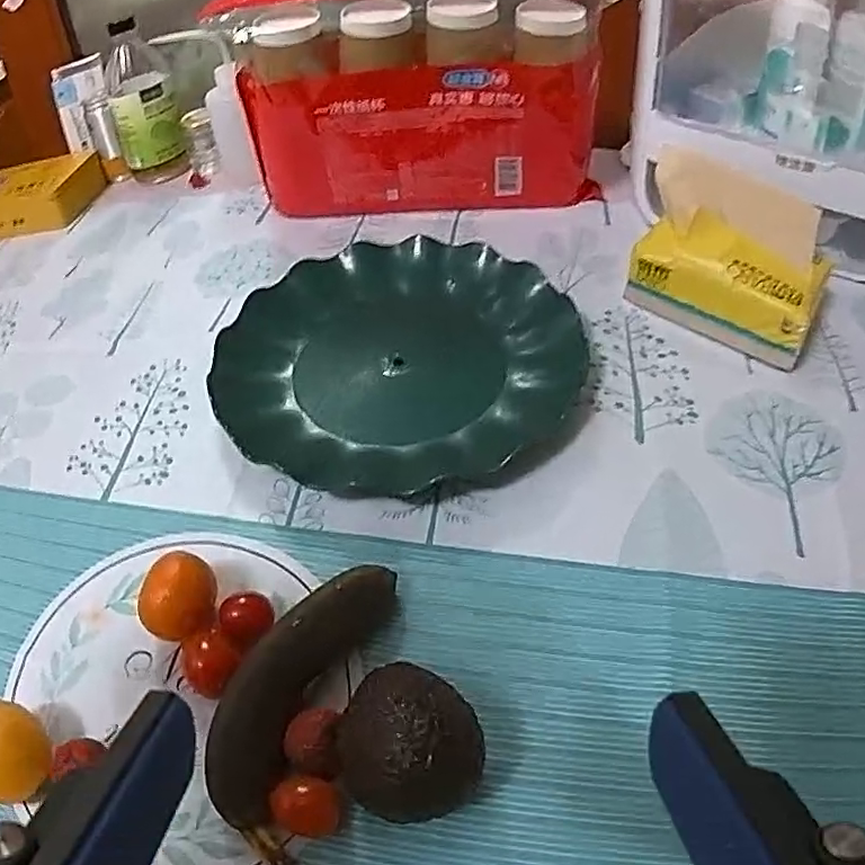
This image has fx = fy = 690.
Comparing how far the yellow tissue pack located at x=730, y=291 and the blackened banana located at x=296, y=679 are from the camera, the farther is the yellow tissue pack.
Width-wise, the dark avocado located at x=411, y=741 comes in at 6 cm.
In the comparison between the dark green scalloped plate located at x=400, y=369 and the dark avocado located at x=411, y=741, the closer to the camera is the dark avocado.
